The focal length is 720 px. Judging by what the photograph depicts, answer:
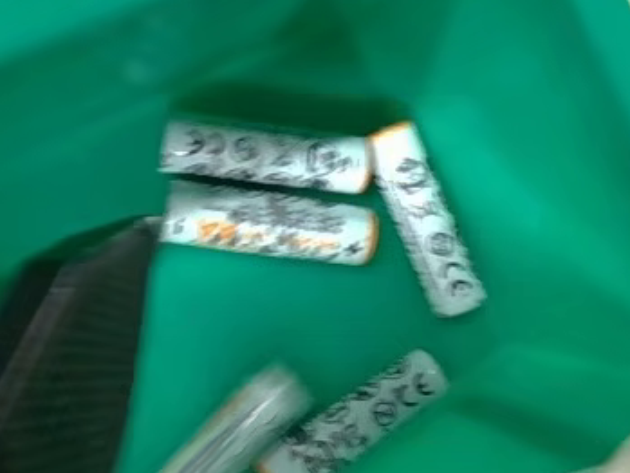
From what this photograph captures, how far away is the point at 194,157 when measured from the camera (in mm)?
162

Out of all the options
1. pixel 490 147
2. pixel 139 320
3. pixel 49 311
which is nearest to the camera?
pixel 49 311

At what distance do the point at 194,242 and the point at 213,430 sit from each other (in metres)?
0.042

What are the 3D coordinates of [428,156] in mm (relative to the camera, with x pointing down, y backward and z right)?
(-21, -182, 29)

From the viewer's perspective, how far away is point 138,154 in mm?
165

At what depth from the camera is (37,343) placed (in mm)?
63

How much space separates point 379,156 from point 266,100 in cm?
3.1

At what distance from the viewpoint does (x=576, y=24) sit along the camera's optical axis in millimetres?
113

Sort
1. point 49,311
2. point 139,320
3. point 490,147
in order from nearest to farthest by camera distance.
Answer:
point 49,311 < point 139,320 < point 490,147

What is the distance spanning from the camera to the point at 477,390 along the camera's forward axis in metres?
0.176

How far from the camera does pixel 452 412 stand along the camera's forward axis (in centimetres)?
17.2

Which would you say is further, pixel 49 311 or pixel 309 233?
pixel 309 233

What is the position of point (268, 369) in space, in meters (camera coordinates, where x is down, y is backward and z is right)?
(0.031, -0.171, -0.011)

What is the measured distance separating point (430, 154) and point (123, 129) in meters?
0.076

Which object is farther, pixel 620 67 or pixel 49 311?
pixel 620 67

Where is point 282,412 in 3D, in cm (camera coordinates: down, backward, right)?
(3.9, -16.4, -0.7)

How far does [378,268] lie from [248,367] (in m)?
0.040

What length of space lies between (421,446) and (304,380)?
0.031m

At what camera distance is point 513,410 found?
0.532 ft

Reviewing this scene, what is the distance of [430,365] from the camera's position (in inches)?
6.86

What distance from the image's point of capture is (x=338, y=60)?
176 mm

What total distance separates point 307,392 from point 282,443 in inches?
0.57

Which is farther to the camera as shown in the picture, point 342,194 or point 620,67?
point 342,194
